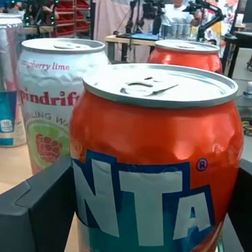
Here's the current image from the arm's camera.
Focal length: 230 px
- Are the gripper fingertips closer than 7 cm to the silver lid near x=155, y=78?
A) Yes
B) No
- A
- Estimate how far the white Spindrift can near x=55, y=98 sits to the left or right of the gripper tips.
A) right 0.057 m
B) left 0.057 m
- B
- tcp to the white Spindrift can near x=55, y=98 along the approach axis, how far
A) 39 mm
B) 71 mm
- A
